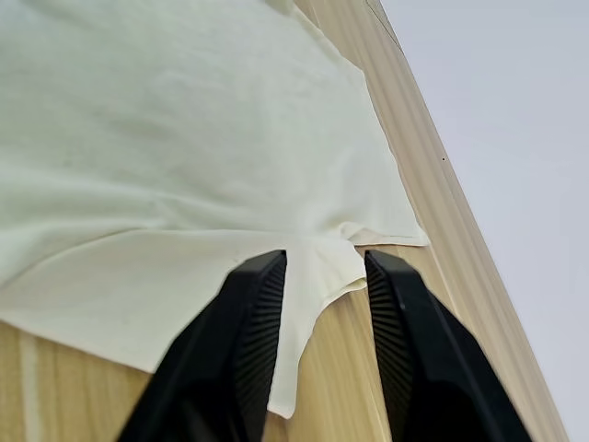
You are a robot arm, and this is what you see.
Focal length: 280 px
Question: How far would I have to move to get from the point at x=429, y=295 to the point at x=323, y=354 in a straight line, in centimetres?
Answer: 12.8 cm

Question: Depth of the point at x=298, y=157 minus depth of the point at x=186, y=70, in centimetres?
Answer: 4.4 cm

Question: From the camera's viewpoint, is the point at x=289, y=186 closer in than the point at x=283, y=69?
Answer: Yep

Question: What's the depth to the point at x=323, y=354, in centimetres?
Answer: 17.9 cm

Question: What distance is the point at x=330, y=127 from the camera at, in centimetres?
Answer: 31.7 cm

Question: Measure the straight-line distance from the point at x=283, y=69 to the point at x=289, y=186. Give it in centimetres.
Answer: 15.0 cm

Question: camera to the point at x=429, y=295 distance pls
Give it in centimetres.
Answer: 6.8 cm

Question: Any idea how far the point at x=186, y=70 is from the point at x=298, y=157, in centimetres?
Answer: 10.9 cm

